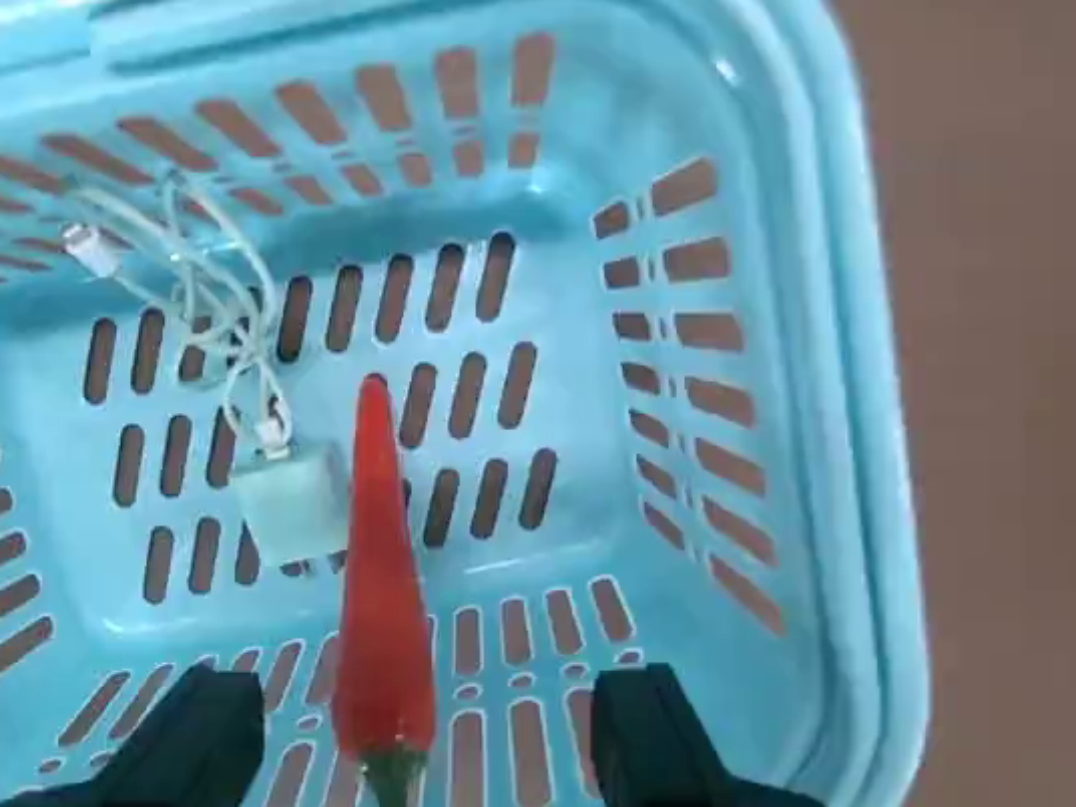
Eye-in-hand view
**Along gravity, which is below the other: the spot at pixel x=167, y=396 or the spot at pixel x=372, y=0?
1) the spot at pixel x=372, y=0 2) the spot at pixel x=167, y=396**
2)

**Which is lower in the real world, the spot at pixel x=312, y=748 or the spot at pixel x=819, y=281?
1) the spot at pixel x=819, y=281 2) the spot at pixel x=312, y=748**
2)

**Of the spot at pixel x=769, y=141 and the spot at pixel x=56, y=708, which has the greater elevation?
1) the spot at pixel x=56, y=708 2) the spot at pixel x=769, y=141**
2)

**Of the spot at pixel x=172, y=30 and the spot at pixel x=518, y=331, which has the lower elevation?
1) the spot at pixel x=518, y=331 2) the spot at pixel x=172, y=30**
1)

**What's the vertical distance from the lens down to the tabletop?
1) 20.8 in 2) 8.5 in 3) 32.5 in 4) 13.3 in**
4)

